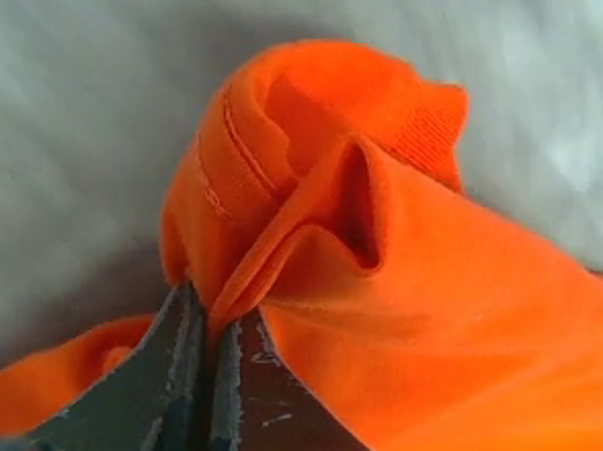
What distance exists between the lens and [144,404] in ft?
0.295

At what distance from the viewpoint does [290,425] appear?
85 mm

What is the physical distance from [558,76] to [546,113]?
11 mm

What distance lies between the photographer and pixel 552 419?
266 mm

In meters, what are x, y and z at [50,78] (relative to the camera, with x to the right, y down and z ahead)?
(-0.055, -0.032, 0.173)

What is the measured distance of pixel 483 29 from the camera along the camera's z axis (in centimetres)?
20.5

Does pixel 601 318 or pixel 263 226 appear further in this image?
pixel 601 318

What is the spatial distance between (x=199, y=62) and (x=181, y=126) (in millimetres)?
16

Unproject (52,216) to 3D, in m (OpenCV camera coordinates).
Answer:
(-0.060, -0.002, 0.191)

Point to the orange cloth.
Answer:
(421, 290)

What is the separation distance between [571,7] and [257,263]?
12.2 centimetres

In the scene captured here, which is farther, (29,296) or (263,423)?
(29,296)

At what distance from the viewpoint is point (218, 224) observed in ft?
0.483

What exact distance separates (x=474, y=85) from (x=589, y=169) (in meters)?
0.054

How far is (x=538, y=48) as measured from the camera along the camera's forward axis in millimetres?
213

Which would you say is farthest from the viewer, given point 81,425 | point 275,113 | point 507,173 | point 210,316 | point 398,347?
point 507,173

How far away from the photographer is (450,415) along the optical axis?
8.93 inches

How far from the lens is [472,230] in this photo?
0.196 m
